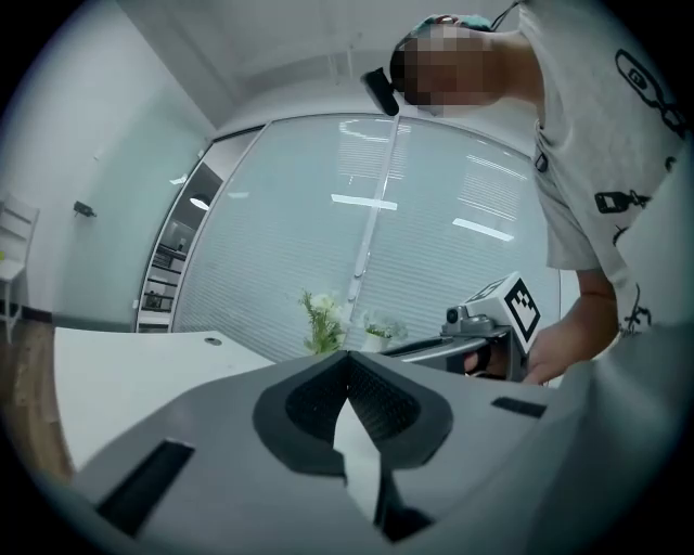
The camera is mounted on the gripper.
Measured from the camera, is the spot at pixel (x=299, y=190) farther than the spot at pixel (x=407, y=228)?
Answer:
yep
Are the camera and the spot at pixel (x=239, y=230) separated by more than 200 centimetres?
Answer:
nope
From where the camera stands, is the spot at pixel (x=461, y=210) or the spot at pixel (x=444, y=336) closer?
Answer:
Should be the spot at pixel (x=444, y=336).
